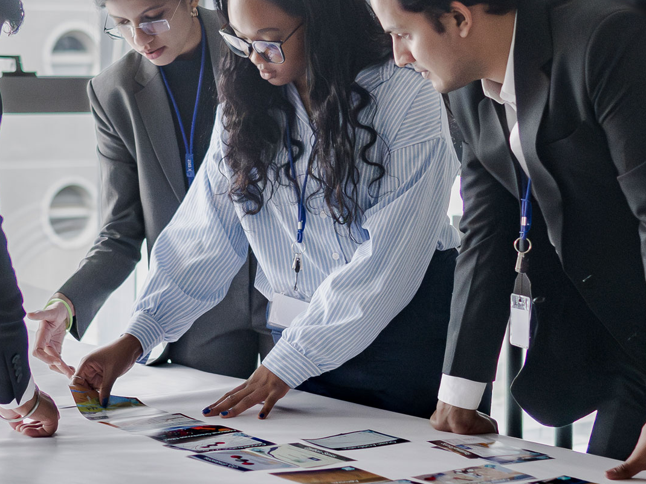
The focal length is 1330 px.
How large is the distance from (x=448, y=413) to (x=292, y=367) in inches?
10.5

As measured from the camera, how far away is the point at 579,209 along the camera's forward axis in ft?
6.04

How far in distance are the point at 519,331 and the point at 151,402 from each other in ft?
2.05

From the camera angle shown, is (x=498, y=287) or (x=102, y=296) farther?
(x=102, y=296)

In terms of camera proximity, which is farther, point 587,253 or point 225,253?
point 225,253

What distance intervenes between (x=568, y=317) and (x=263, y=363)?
49 cm

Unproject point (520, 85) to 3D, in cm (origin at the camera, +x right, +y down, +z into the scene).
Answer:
(27, -21, 181)

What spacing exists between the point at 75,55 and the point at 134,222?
125 centimetres

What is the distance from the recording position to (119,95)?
8.36 feet

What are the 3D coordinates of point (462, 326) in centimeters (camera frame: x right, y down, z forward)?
(21, 13, 197)

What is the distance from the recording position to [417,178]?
2056 mm

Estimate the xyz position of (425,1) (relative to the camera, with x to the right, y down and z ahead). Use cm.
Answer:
(14, -32, 179)

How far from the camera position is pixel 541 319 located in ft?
6.37

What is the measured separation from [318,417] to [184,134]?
703 mm

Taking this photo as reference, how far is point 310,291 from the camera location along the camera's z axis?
87.8 inches

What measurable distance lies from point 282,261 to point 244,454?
1.53ft

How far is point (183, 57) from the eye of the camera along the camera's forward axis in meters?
2.53

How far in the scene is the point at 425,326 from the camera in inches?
85.9

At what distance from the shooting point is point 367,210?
2078mm

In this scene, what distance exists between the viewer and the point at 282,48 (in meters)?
2.08

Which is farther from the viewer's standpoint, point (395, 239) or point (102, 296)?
point (102, 296)
